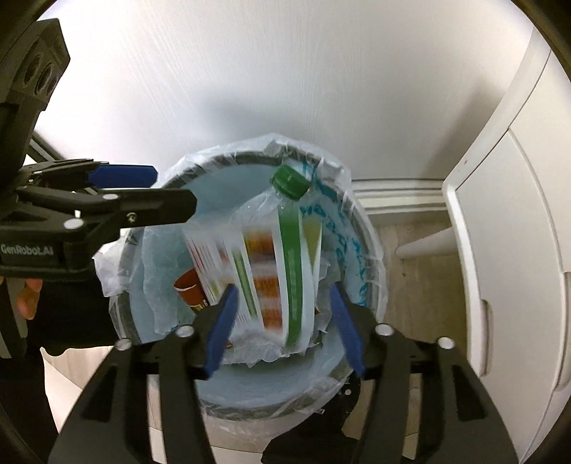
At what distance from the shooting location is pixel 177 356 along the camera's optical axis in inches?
2.09

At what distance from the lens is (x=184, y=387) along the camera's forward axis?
0.042 metres

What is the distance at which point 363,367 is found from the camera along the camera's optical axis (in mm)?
57

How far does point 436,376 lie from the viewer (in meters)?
0.043

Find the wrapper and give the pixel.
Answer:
[278, 271]

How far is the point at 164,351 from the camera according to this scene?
0.177ft

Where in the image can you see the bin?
[375, 278]

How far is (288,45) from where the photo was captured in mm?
149

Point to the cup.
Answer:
(188,289)

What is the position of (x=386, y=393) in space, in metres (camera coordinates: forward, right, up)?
(0.041, 0.027, -0.042)

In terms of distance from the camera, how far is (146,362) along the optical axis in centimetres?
5.2

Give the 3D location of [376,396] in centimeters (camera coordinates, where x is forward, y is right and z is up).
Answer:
(4.1, 2.4, -4.1)

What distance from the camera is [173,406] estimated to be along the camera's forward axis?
0.035 m

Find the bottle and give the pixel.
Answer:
[291, 182]
